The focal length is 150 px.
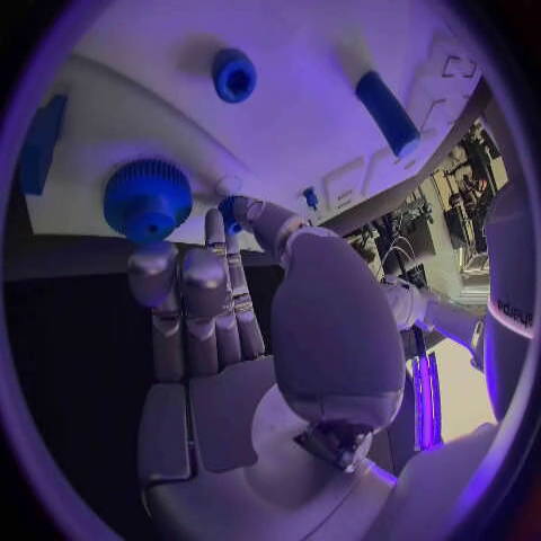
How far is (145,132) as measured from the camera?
0.050 m

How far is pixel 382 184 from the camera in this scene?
7.94 inches

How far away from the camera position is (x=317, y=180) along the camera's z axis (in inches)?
6.07

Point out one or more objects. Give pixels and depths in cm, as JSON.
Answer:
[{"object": "ridged round knob", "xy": [149, 200], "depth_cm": 6.9}]

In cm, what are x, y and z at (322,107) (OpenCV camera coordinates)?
(3.4, -7.8, 6.8)

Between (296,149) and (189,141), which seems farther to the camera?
(296,149)

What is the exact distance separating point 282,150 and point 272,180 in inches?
1.40

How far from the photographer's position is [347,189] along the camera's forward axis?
18.2 centimetres

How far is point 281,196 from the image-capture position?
16.1 cm

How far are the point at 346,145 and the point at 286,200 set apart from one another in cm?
8.3

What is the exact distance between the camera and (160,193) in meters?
0.073

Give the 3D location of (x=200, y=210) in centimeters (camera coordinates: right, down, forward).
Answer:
(-6.0, -4.4, 12.8)

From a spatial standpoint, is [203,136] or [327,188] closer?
[203,136]

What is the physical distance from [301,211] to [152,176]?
0.637ft

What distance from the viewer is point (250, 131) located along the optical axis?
7.0 centimetres

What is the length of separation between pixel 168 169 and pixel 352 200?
0.260 meters

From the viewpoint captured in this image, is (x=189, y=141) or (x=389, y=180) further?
(x=389, y=180)

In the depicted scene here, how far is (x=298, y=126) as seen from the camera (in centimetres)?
7.7
